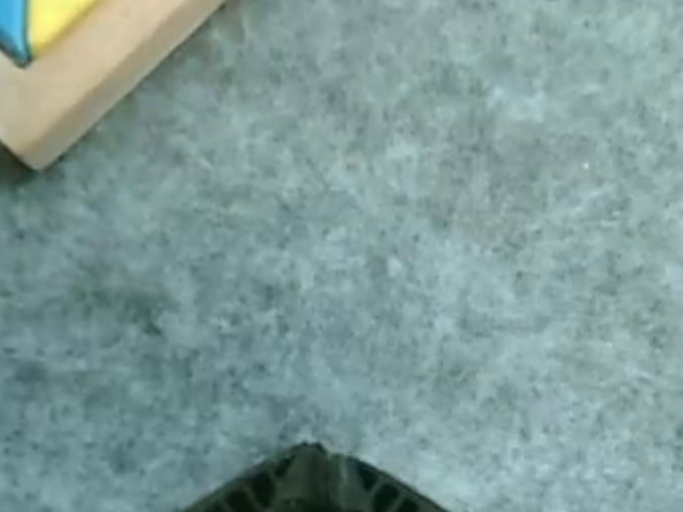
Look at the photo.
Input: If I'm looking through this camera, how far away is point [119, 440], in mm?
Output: about 135 mm
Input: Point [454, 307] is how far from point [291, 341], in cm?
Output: about 2.6 cm
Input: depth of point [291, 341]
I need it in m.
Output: about 0.138 m
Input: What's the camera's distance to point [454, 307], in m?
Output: about 0.139 m
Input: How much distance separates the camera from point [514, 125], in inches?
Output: about 5.7 in
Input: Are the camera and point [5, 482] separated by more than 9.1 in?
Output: no
